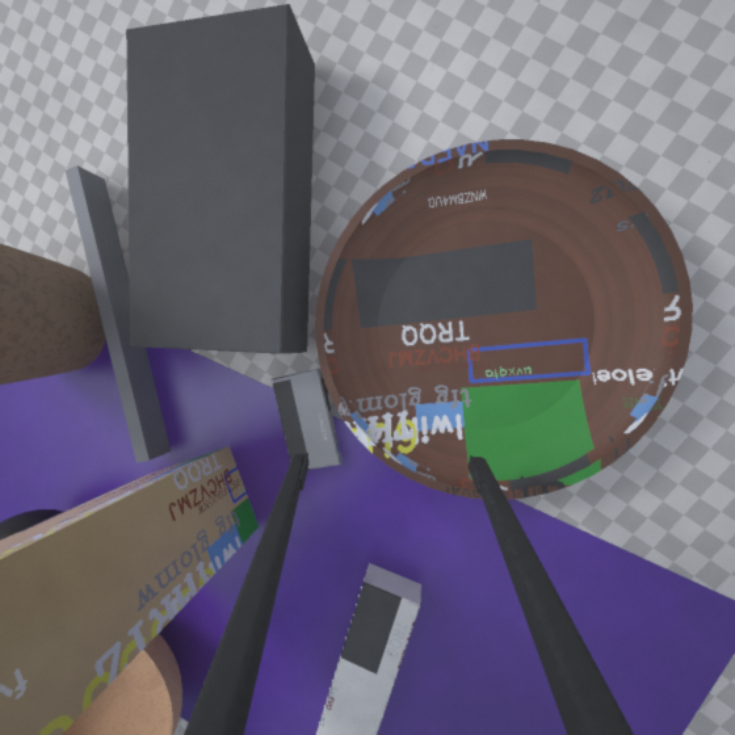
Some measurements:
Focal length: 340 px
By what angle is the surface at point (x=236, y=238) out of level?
0°
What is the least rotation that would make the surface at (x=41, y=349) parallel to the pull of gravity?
5°
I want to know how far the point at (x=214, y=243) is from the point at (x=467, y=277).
12.5 cm
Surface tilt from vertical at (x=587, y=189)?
48°
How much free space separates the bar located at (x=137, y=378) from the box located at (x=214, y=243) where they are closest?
2.3 cm
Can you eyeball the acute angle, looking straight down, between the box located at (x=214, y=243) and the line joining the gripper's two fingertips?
89°
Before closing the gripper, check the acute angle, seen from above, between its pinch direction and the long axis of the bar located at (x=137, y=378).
76°
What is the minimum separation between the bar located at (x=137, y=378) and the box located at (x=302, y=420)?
8.2 cm
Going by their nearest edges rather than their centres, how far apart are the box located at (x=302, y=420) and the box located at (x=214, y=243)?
1.0 cm
